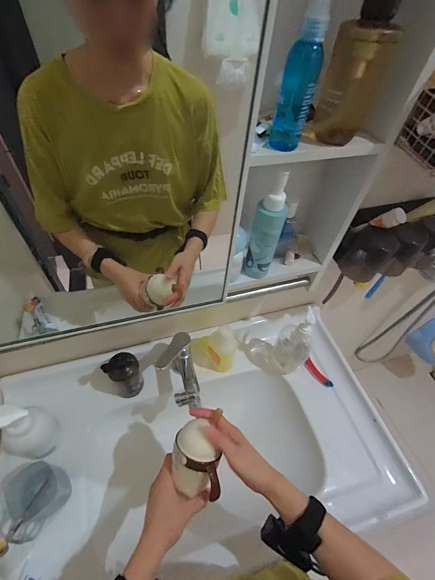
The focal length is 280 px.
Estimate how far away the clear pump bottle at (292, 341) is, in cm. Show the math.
Edges: (308, 308), (297, 369)
Real span: about 14.2 cm
Apparent span = sqrt((308 - 297)^2 + (369 - 308)^2) = 62 px
Distance = focal length * real span / apparent span = 280 * 14.2 / 62 = 64.1 cm
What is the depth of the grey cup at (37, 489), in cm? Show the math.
Edges: (1, 490), (71, 490)
Real span: about 12.8 cm
Apparent span = 71 - 1 = 70 px
Distance = focal length * real span / apparent span = 280 * 12.8 / 70 = 51.2 cm
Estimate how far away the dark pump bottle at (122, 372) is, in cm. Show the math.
Edges: (112, 356), (139, 392)
Real span: about 10.0 cm
Apparent span = sqrt((139 - 112)^2 + (392 - 356)^2) = 45 px
Distance = focal length * real span / apparent span = 280 * 10.0 / 45 = 62.2 cm
